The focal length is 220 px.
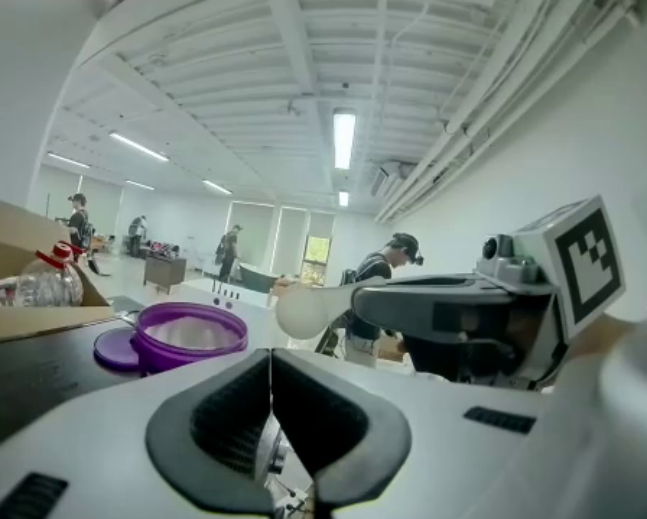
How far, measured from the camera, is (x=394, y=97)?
1.720 metres

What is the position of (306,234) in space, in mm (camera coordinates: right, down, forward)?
(-346, -527, 4660)

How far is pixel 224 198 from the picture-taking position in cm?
406.7

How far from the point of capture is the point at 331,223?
15.735 feet

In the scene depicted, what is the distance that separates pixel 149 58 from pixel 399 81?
7.262ft

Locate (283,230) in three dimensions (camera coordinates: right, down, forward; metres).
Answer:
(-0.833, -0.618, 4.561)

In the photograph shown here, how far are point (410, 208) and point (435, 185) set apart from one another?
1.128 meters

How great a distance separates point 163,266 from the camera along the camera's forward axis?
11.323 ft

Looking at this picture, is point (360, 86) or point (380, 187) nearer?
point (360, 86)

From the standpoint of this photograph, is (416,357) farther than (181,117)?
No

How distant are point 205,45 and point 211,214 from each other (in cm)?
334.6

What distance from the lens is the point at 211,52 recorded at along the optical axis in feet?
3.906

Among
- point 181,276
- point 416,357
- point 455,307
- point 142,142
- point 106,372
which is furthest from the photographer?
point 181,276

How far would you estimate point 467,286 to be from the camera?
0.484ft

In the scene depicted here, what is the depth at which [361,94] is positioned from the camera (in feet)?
5.710

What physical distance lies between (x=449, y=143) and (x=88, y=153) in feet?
20.496

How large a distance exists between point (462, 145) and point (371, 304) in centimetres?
222.2

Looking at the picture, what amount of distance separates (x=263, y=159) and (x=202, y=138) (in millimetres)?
1125

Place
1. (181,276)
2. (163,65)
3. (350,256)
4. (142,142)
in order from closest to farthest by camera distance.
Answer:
(163,65)
(142,142)
(181,276)
(350,256)

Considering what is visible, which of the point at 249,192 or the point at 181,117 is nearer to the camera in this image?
the point at 181,117

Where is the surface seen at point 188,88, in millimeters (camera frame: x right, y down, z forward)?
(-1327, -1825, 1610)

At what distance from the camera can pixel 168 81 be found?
4.724 ft

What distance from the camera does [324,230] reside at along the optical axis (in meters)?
4.749
